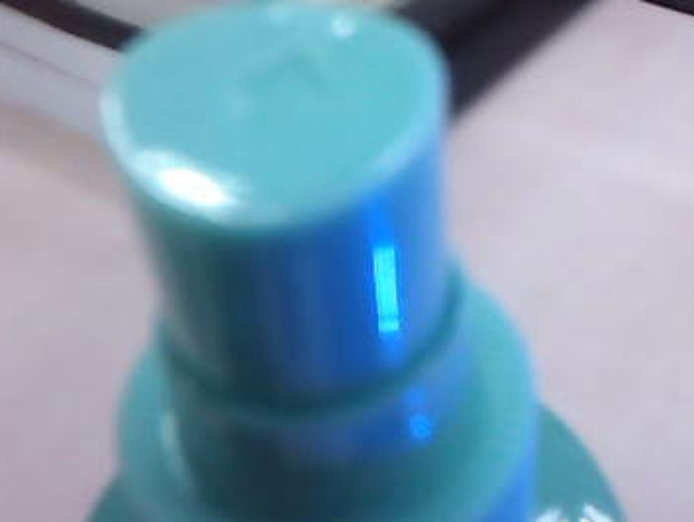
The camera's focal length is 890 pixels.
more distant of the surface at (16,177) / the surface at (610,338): surface at (16,177)
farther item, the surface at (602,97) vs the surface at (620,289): surface at (602,97)
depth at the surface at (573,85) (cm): 42.1
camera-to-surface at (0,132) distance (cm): 38.4
